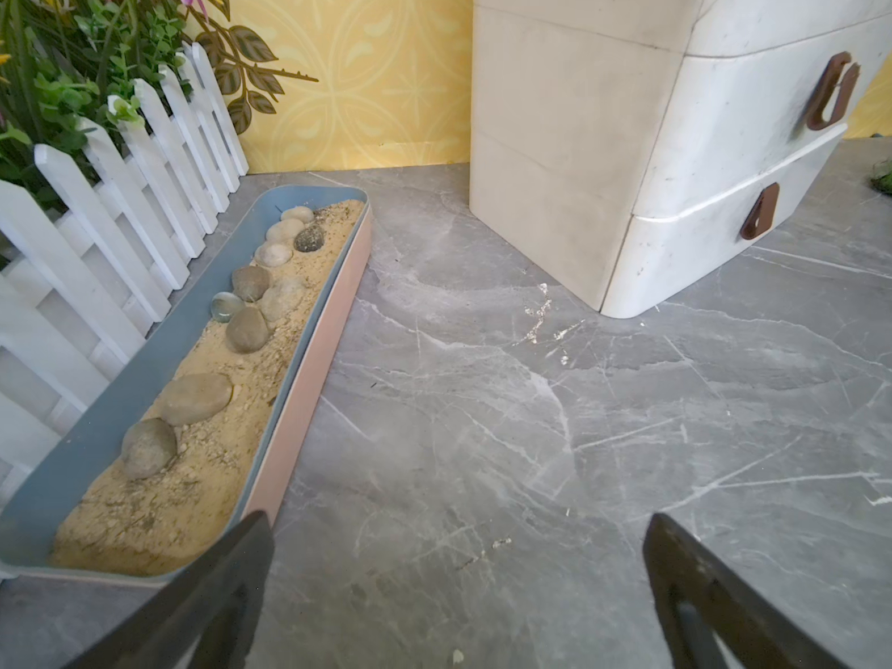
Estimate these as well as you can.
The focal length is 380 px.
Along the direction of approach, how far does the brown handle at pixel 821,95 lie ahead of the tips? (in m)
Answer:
0.201 m more.
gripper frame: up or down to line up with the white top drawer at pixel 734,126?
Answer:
In the tool frame, the vertical direction toward the white top drawer at pixel 734,126 is up.
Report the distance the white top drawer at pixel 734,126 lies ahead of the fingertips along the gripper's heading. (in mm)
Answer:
About 163 mm.
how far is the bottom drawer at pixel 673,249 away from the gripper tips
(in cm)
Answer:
The fingertips are 22.8 cm from the bottom drawer at pixel 673,249.
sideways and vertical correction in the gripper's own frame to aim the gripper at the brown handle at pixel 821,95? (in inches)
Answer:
In the gripper's frame, pointing the fingers straight at the brown handle at pixel 821,95 calls for a shift of 8.9 in to the right and 3.8 in up.
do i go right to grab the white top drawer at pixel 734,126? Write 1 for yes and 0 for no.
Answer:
1
